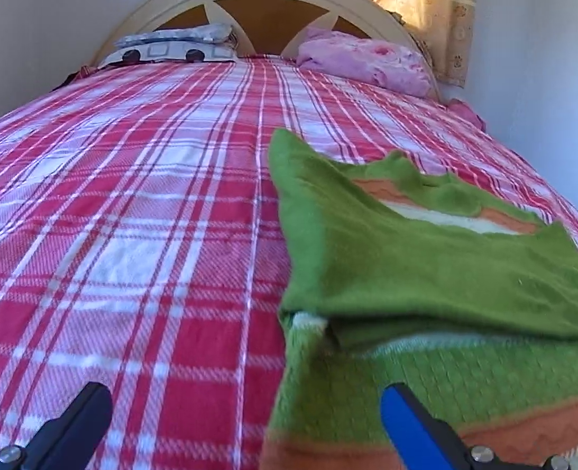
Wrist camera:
### depth of the point at (170, 291)
Options: 9 centimeters | 32 centimeters | 17 centimeters
17 centimeters

### I need to know if the point at (493, 276) is closer than 50 centimeters to the camera.
Options: Yes | No
Yes

### Kindly provide the distance between the point at (76, 262) and the point at (234, 287).
Options: 11 centimeters | 5 centimeters
11 centimeters

### Measure the point at (144, 39) to the point at (229, 51), straight line.
Options: 145 centimeters | 75 centimeters | 282 centimeters | 39 centimeters
39 centimeters

### Can you tell how far the point at (144, 39) is from the camera?
Options: 218 centimeters | 115 centimeters
115 centimeters

